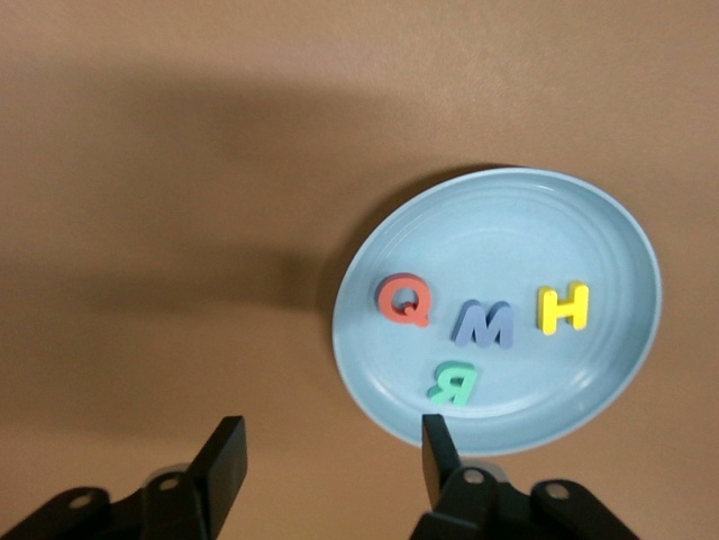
Operator: Are the gripper fingertips closer than 100 mm to the blue plate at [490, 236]?
Robot: No
Operator: Are the gripper fingertips closer than 80 mm to the teal letter at [455, 377]?
Robot: No
